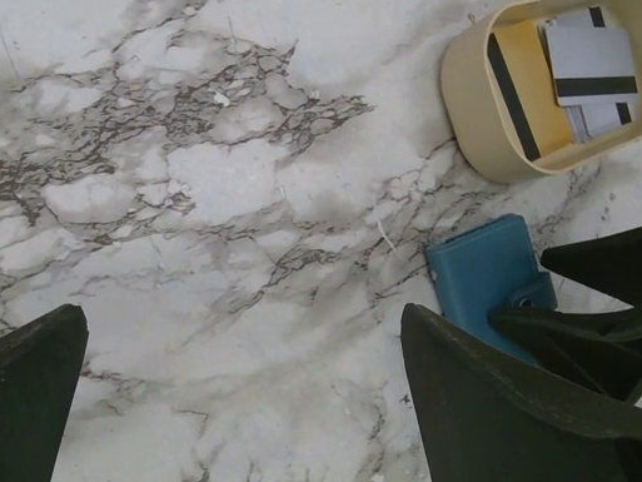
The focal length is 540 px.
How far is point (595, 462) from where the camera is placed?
6.6 cm

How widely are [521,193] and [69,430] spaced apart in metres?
0.30

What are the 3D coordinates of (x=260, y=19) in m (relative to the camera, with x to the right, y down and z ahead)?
(-0.033, -0.119, 0.290)

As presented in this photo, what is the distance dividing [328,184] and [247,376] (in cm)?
11.2

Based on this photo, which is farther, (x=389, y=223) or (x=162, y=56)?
(x=389, y=223)

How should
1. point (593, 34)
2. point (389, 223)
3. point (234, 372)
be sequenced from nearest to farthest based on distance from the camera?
point (234, 372) < point (389, 223) < point (593, 34)

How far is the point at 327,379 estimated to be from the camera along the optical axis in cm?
29.2

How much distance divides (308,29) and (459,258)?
15.5 centimetres

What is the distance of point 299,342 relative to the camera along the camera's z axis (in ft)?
0.94

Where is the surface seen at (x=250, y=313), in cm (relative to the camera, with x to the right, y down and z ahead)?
(-3.6, 3.7, 27.4)

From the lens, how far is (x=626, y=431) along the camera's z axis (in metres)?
0.07

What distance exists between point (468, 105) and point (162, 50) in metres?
0.17

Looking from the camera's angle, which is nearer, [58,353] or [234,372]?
[58,353]

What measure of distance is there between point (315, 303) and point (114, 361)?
0.353ft

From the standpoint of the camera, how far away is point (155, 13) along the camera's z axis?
0.26 m

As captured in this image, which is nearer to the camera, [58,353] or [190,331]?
[58,353]

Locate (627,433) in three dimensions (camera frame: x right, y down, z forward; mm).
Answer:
(35, 22, 66)

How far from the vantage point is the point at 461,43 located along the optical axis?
327 millimetres

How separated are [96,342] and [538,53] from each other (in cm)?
32.8

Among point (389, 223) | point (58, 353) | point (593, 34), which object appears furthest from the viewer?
point (593, 34)

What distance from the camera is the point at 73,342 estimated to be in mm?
132

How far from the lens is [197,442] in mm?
256

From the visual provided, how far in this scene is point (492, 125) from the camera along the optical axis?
0.31 meters
